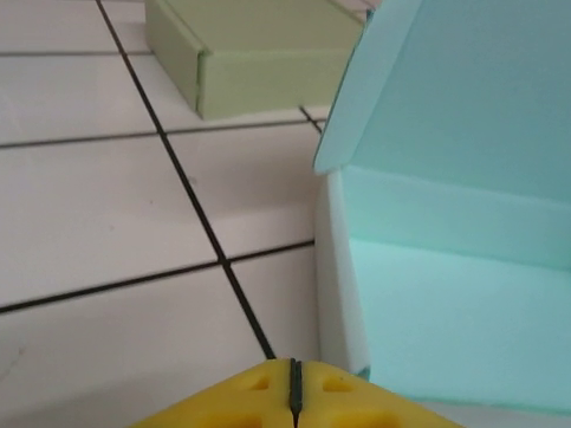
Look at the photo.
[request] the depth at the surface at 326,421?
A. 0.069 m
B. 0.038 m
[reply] A.
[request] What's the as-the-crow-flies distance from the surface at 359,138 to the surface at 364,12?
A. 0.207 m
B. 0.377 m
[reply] B.
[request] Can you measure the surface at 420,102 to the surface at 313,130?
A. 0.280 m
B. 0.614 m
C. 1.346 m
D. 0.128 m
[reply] D.
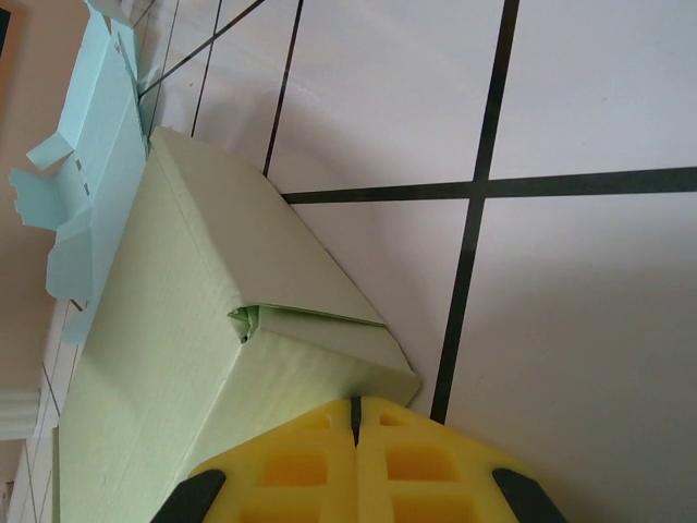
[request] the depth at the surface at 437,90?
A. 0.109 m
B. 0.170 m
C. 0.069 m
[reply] A.
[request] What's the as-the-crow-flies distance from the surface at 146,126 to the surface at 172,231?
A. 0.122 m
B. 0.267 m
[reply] B.
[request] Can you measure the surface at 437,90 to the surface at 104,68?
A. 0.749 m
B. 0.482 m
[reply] B.
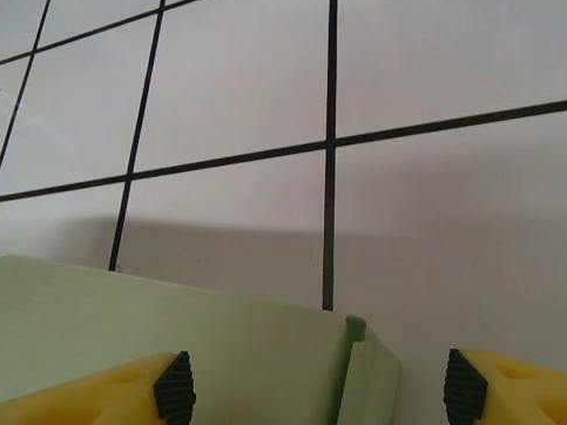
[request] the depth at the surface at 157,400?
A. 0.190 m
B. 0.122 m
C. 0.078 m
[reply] C.
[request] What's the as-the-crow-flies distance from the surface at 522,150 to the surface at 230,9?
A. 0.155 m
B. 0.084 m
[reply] A.
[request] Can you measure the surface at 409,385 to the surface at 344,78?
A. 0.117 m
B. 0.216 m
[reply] A.
